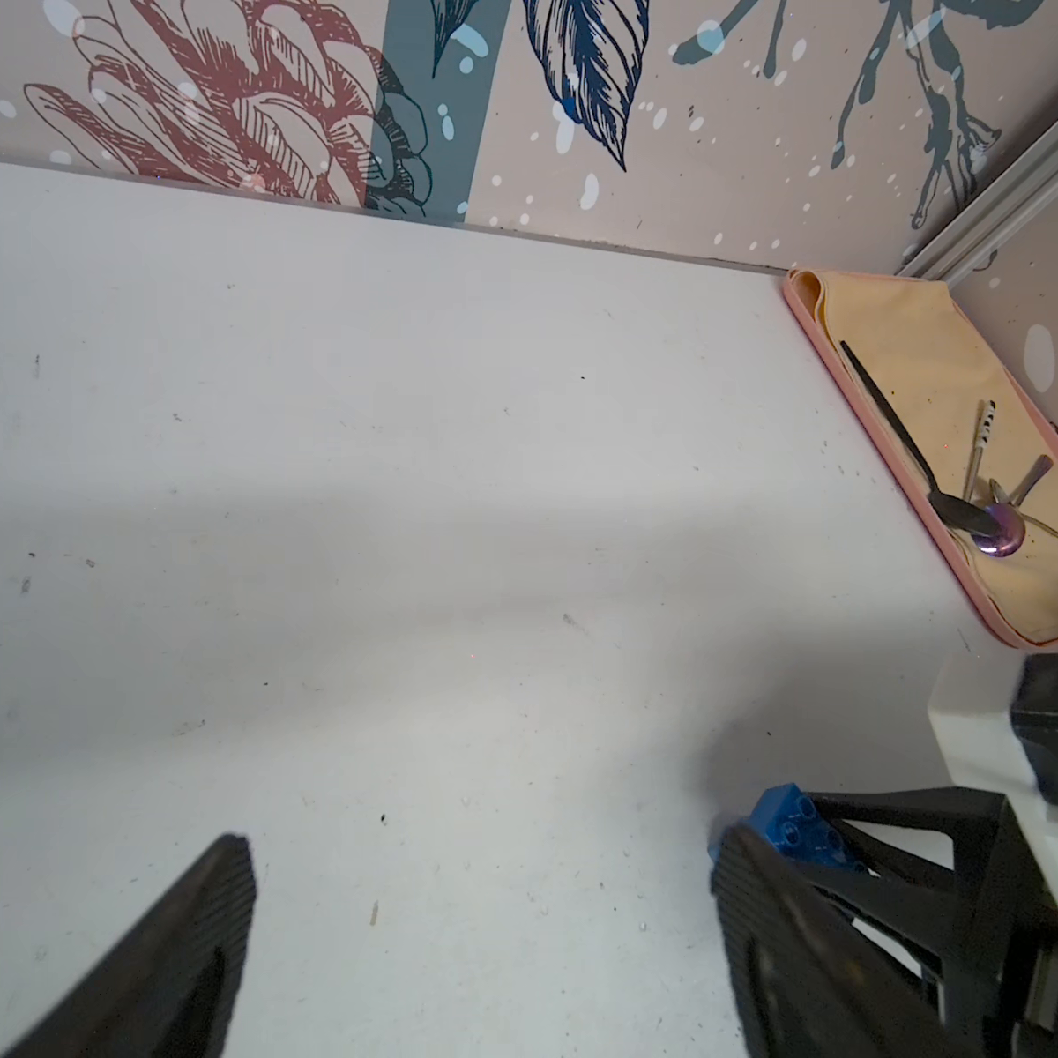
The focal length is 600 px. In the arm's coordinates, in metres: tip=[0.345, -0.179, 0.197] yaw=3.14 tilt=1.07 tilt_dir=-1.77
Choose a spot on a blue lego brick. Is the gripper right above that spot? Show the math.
Blue lego brick: at (785, 817)
Spot straight below the gripper: (332, 895)
Offset right in the image: about 0.181 m
Offset up in the image: about 0.025 m
Image right, in the arm's axes = (cos(yaw), sin(yaw)) = (cos(3.14), sin(3.14)) = (-1.000, 0.002)
Image up, in the arm's axes = (-sin(yaw), cos(yaw)) = (-0.002, -1.000)
Move = offset right * image right + offset up * image up = 0.181 * (-1.000, 0.002) + 0.025 * (-0.002, -1.000) = (-0.181, -0.025) m
Goal = tip + move = (0.345, -0.179) + (-0.181, -0.025) = (0.164, -0.204) m
Distance to move = sqrt((-0.181)^2 + (-0.025)^2) = 0.183 m
Lined up (within 0.02 m)? 0.183 >= 0.02, so no
